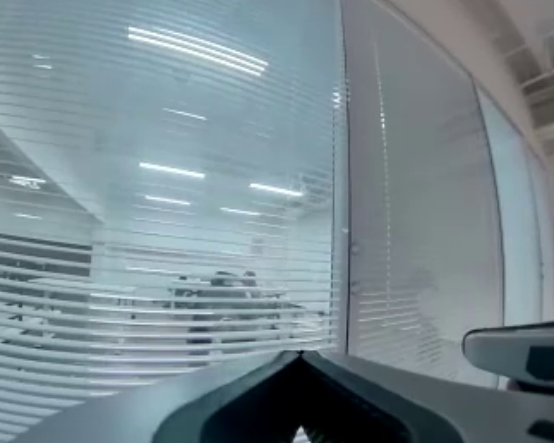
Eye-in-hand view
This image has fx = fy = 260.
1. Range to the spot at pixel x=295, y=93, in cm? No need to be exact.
56 cm.
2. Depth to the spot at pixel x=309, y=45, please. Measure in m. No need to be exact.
0.61 m.
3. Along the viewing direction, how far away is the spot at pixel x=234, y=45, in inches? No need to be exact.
20 in.
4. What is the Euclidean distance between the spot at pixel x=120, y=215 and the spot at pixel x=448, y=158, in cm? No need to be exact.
102 cm.
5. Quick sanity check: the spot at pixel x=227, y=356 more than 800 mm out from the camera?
No.
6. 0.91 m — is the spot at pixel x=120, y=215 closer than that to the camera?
Yes.
